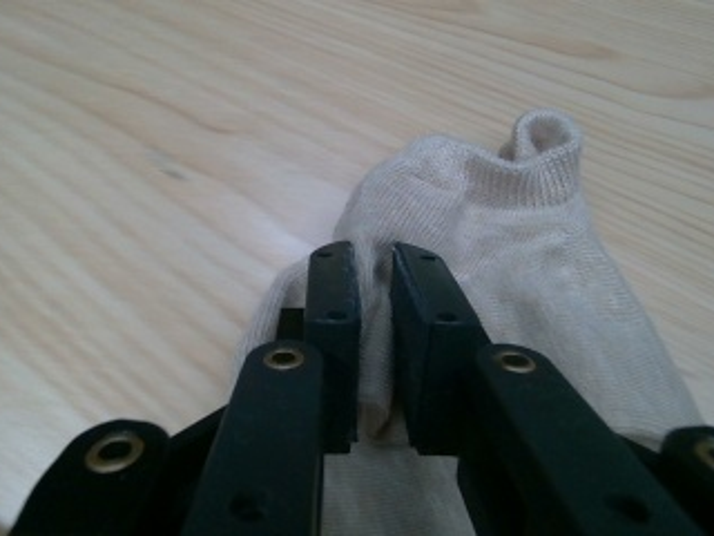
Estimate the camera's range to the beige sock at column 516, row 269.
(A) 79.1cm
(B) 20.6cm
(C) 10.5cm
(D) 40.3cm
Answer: C
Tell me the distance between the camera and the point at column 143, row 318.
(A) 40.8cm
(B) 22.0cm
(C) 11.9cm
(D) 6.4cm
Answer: C
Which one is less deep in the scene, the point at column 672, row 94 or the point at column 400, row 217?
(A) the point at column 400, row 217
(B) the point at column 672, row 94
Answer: A
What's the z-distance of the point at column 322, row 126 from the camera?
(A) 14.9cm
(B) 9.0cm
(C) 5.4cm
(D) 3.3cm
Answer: A
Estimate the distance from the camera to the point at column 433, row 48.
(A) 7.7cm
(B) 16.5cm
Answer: B
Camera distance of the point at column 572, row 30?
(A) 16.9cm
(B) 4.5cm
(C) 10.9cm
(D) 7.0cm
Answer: A
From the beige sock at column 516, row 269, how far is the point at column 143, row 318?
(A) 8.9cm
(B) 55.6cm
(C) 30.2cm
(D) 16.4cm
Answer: A
